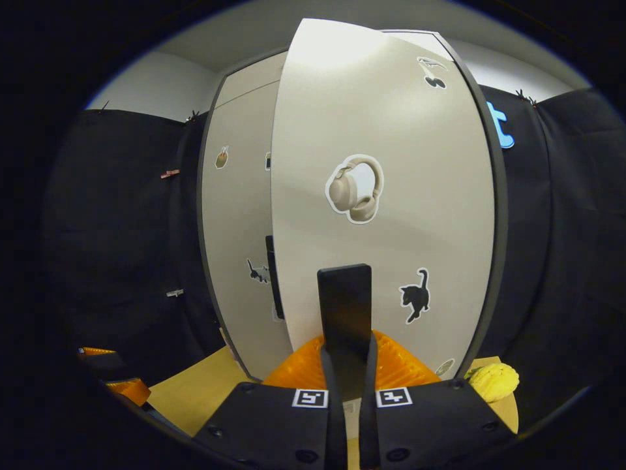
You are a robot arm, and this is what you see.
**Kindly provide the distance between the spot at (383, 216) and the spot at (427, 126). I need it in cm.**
About 9.2 centimeters apart.

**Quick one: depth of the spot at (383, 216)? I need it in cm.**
13.2 centimeters, roughly.

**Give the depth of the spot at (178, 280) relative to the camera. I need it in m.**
The spot at (178, 280) sits about 0.641 meters away.

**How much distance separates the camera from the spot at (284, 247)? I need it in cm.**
Looks like 12.7 centimeters.

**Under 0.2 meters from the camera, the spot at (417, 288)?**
Yes

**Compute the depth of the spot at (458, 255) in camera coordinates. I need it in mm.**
It's about 138 millimeters away.

